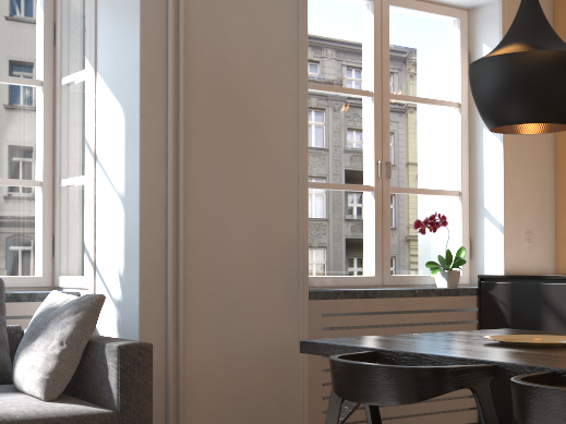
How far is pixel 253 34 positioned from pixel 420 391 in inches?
98.8

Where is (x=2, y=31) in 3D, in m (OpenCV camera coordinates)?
(-15.63, -10.09, 53.25)

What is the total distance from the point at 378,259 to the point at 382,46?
47.5 inches

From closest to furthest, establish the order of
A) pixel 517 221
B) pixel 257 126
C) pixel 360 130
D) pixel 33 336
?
pixel 33 336
pixel 257 126
pixel 517 221
pixel 360 130

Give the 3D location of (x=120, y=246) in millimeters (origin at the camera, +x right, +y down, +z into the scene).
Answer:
(-750, 161, 4411)

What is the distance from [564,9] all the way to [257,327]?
287cm

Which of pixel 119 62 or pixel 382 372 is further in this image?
pixel 119 62

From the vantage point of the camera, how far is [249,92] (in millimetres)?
4653

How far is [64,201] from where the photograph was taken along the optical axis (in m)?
17.6

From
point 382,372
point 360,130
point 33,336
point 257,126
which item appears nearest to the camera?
point 382,372

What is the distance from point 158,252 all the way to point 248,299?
53 centimetres

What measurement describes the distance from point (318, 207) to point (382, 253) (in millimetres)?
53671

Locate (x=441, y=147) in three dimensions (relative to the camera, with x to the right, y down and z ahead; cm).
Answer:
(371, -151, 2300)

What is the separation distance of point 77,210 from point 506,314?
83.4 ft

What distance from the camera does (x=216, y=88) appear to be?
4542mm

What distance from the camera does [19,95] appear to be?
175 feet

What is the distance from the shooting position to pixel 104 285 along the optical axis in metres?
4.54

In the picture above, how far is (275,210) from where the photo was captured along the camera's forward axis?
4715 mm

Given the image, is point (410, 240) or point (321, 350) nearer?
point (321, 350)

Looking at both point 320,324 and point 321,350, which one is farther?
point 320,324

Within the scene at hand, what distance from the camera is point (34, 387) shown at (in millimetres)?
3604

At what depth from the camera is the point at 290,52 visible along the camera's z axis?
4.81 metres

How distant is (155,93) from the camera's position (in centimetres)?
435
